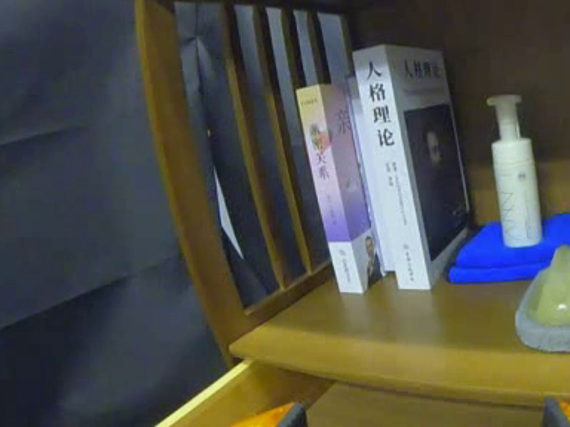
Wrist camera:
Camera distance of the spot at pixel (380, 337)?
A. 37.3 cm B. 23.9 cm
A. 37.3 cm

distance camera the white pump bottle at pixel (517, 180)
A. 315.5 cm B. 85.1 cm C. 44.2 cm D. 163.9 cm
C. 44.2 cm

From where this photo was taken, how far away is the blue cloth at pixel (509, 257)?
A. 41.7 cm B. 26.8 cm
A. 41.7 cm

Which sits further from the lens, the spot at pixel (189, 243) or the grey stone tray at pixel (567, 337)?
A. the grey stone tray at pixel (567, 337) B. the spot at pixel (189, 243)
B. the spot at pixel (189, 243)

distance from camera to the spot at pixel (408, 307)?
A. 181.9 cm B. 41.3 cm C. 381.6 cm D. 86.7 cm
B. 41.3 cm

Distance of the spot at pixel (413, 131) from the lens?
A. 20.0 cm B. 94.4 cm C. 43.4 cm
C. 43.4 cm

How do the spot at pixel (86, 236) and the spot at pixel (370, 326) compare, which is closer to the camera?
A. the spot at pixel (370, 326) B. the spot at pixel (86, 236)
A. the spot at pixel (370, 326)

